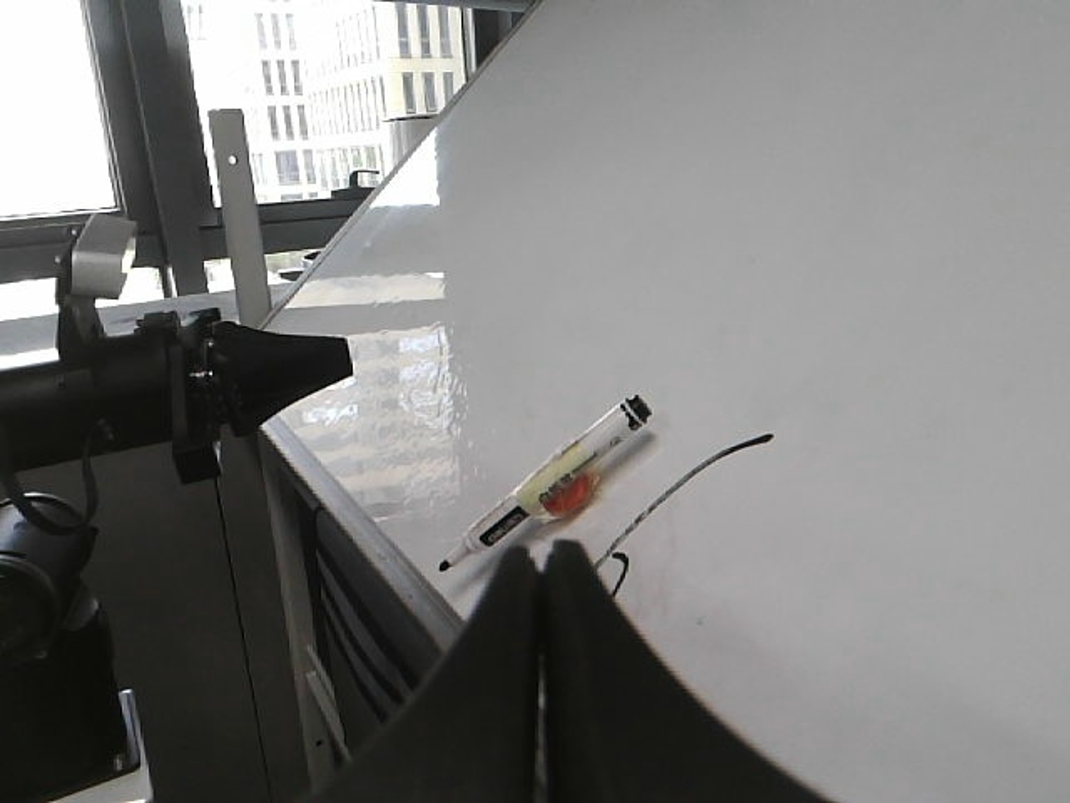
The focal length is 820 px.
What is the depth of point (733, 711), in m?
0.299
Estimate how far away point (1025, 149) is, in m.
0.378
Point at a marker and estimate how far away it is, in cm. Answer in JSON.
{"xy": [559, 489], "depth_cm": 41.9}
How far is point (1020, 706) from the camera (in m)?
0.241
